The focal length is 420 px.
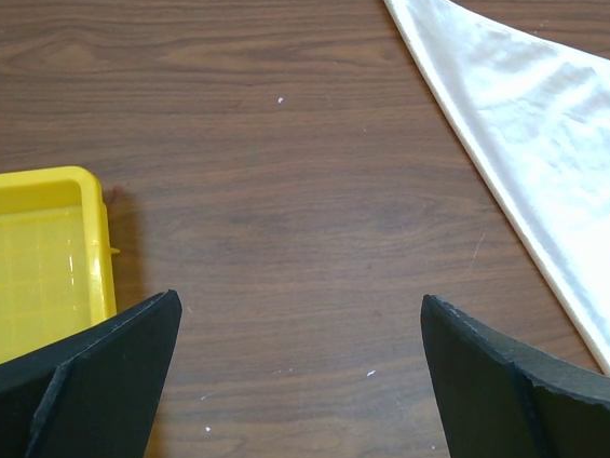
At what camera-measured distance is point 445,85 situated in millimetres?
432

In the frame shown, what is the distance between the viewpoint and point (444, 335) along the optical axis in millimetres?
120

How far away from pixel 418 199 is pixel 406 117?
85mm

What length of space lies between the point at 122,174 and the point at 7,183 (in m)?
0.091

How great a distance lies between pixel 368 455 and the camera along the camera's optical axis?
1.208 feet

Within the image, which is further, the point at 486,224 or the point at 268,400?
the point at 486,224

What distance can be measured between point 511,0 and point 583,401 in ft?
1.705

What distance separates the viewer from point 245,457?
14.17 inches

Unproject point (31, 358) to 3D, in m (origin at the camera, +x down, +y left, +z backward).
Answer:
(0.027, 0.058, -0.090)

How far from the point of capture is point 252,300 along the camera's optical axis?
382 millimetres

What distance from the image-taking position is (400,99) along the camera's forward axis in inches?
16.77

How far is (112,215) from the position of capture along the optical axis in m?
0.384

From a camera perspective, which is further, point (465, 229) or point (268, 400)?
point (465, 229)

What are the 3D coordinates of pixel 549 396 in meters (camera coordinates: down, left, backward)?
(0.027, -0.040, -0.066)

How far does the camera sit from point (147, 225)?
0.385 meters

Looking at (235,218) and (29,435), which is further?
(235,218)

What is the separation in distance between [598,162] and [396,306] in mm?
272

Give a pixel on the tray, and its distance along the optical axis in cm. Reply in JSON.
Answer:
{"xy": [87, 189], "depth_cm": 32.4}
